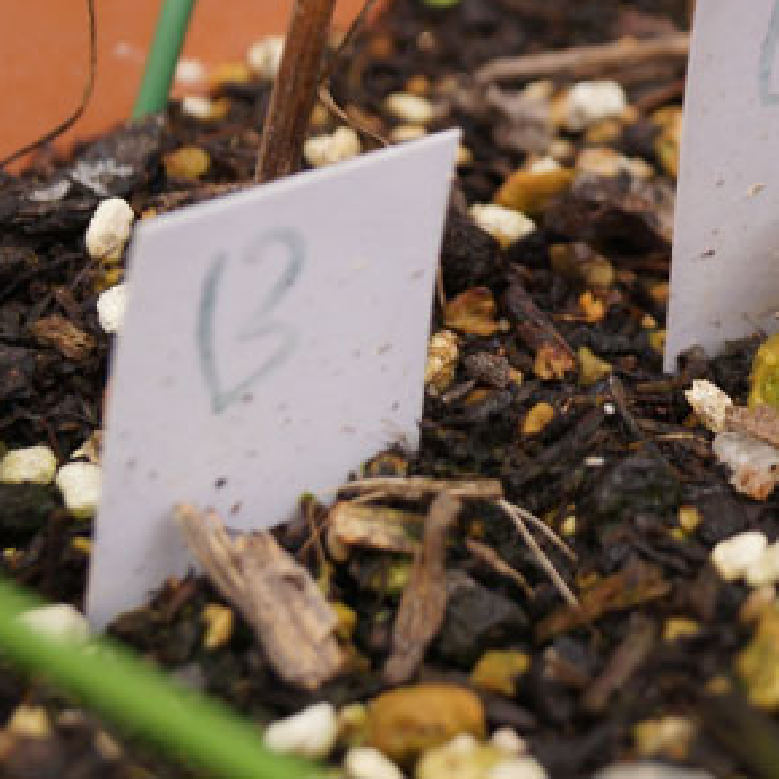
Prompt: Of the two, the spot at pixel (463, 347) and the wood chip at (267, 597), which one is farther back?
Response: the spot at pixel (463, 347)

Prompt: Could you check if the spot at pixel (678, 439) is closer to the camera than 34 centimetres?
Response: yep

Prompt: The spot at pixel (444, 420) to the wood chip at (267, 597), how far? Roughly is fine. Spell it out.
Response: two centimetres

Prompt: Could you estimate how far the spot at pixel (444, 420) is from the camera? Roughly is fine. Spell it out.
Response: fourteen centimetres

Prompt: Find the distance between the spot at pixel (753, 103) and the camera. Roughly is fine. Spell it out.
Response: fourteen centimetres

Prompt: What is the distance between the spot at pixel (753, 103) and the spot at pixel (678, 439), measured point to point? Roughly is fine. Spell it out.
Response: two centimetres

